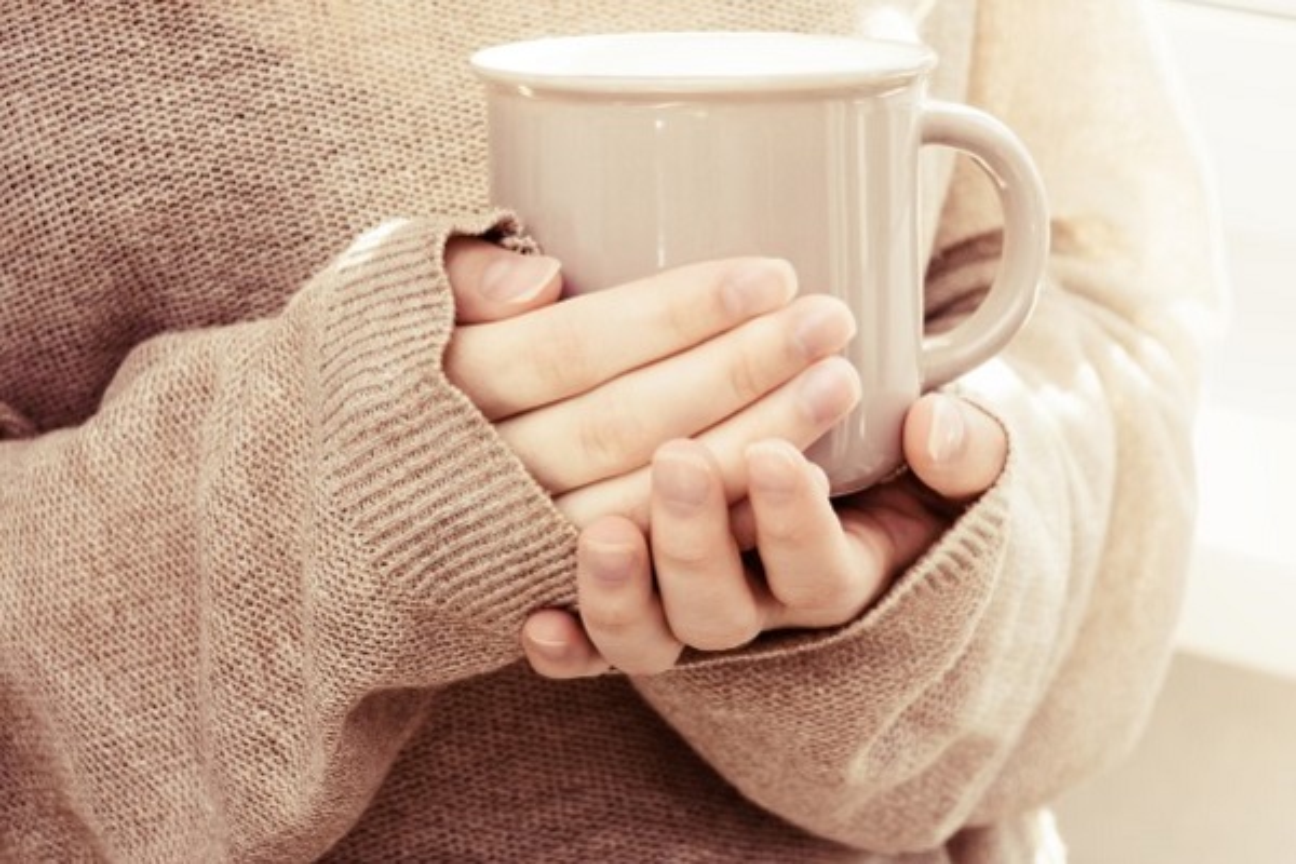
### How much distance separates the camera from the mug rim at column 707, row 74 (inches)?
about 16.3 inches

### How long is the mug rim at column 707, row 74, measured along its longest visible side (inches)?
about 3.4 inches

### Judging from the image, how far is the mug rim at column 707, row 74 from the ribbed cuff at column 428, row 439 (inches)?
about 3.6 inches

